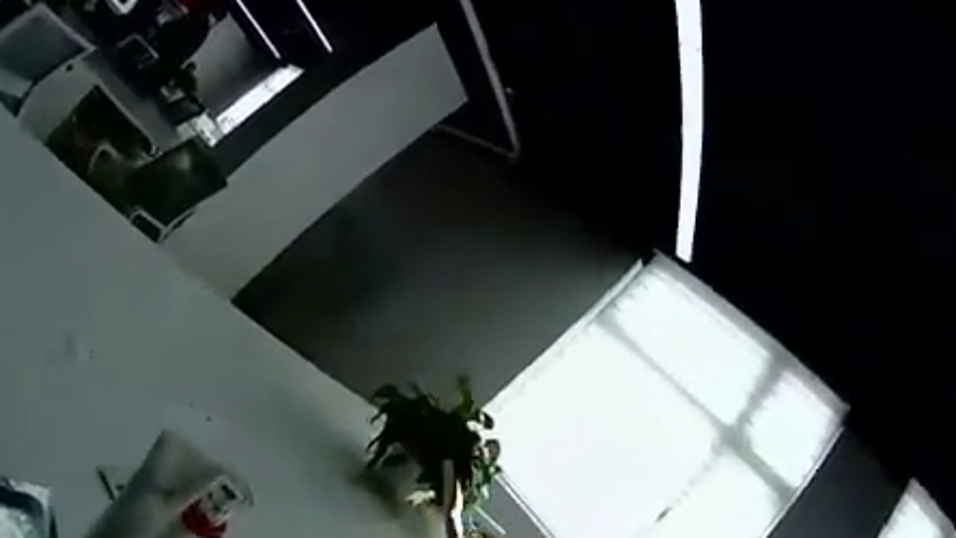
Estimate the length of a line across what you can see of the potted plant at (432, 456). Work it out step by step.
Real span ≈ 28.5 cm
Edge pixels: (431, 503), (435, 397)
Span in pixels = √((435 - 431)² + (503 - 397)²) = 106 px
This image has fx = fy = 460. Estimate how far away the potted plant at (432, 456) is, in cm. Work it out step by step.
Depth = focal length · real span / span in pixels = 460 · 28.5 / 106 = 123.7 cm
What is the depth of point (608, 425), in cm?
250.9
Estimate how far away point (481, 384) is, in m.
2.83
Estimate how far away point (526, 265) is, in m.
3.13
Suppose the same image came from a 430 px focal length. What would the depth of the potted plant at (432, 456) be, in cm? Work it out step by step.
Depth = focal length · real span / span in pixels = 430 · 28.5 / 106 = 115.6 cm
